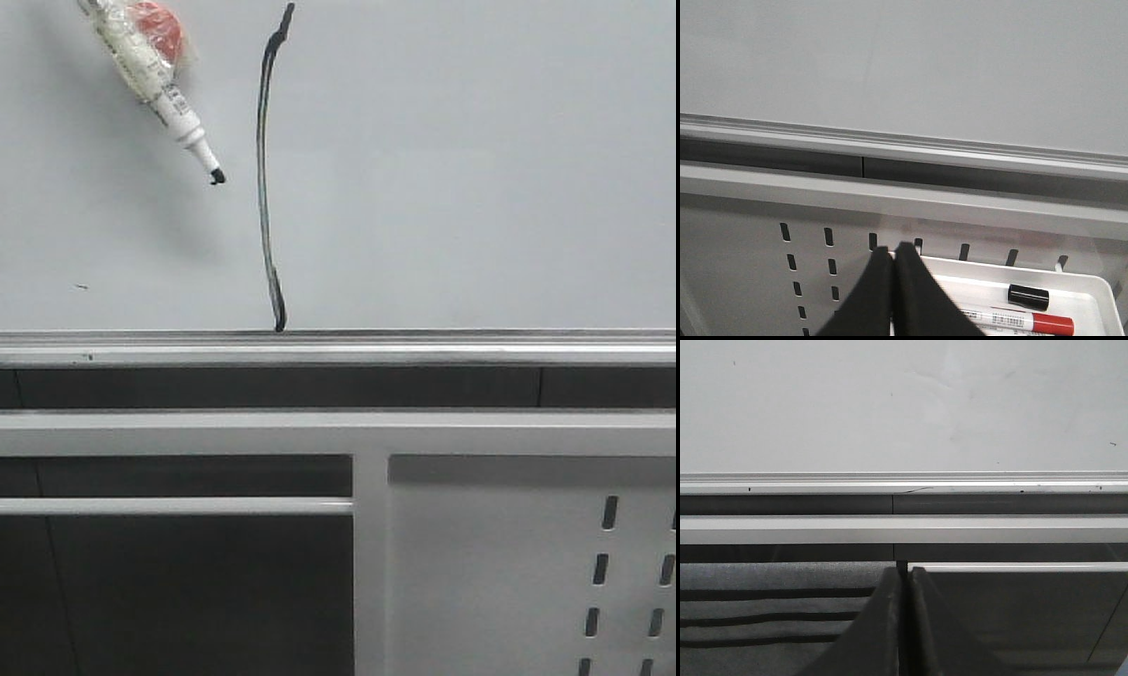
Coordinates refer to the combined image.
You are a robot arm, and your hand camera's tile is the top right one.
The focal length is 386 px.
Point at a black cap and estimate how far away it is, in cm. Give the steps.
Location: (1028, 296)
Endpoints: (1026, 307), (1029, 287)
Apparent size = √((1029 - 1026)² + (307 - 287)²) = 20 px
Actual size ≈ 1.8 cm
Depth = focal length · actual size / apparent size = 386 · 1.8 / 20 = 34.7 cm
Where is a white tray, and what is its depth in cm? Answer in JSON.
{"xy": [1090, 292], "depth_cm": 34.3}
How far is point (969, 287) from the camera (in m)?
0.349
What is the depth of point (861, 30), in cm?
23.2
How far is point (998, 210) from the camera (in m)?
0.298
